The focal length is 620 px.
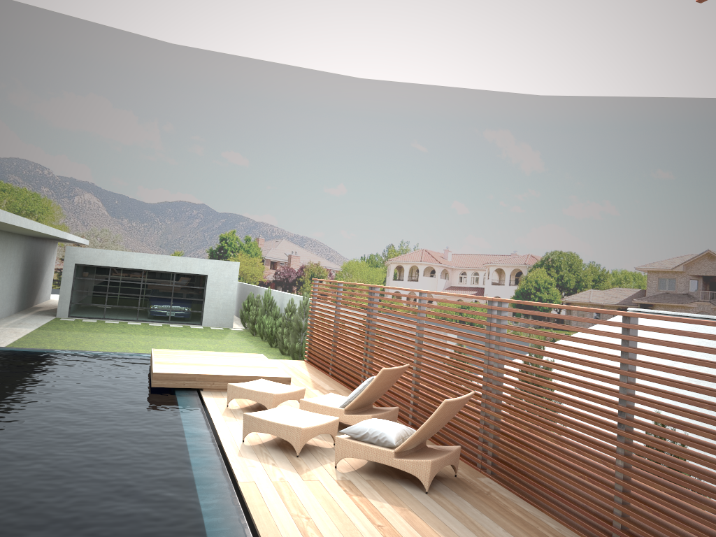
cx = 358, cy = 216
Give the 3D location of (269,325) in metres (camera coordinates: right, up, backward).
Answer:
(-2.88, -3.55, -20.13)

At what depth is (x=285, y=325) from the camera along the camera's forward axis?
61.0 feet

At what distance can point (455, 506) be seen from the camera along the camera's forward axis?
5.14 metres

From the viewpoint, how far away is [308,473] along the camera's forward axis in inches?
222

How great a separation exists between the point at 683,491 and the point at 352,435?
9.41 feet

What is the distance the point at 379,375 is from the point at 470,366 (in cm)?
104

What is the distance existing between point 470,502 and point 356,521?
116 cm

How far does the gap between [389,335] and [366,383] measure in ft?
5.50

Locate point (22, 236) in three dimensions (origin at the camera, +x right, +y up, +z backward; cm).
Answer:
(-1276, -76, -2352)

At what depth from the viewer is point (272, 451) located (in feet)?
20.5

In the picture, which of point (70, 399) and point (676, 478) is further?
point (70, 399)

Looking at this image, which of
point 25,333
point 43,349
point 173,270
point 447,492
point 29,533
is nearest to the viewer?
point 29,533

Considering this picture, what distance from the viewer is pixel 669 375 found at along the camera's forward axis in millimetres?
11591

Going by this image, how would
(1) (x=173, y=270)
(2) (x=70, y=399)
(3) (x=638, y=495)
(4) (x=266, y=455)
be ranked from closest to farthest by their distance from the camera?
(3) (x=638, y=495) < (4) (x=266, y=455) < (2) (x=70, y=399) < (1) (x=173, y=270)

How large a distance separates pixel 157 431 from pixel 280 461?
5.14 ft

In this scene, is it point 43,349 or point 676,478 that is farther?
point 43,349

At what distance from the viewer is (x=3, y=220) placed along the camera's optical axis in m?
13.5

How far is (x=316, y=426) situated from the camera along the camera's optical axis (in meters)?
6.34

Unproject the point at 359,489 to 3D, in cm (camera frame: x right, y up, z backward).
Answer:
(2, -236, -534)

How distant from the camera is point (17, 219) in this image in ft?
49.0

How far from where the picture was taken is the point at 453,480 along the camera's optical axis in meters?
5.85

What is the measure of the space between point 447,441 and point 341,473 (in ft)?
5.29

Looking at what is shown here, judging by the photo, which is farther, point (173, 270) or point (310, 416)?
point (173, 270)
